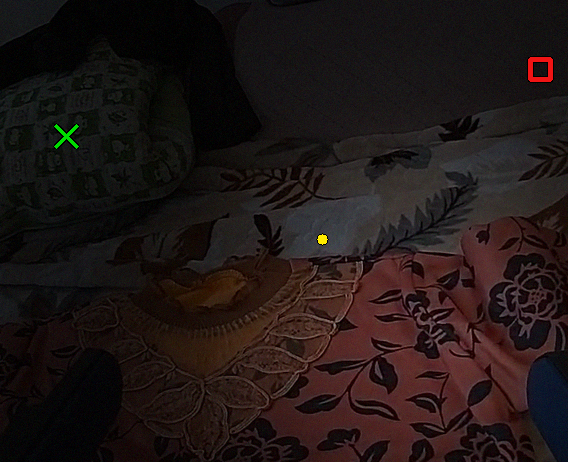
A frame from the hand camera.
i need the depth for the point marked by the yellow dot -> 51.0 centimeters.
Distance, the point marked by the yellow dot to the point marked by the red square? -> 39.0 centimeters.
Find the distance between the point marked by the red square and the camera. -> 57.8 centimeters.
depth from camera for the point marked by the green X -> 56.7 centimeters.
